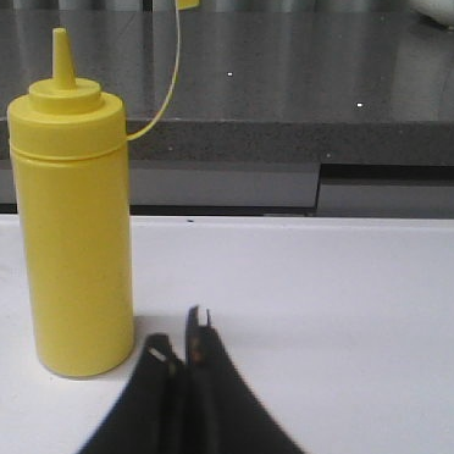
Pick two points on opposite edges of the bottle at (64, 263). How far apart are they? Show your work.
Real size ≈ 17.4 cm
Opposite edges: (48, 368), (93, 81)
Size in pixels = √((93 - 48)² + (368 - 81)²) = 291 px
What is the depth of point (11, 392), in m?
0.36
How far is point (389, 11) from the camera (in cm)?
107.1
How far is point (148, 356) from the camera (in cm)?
10.1
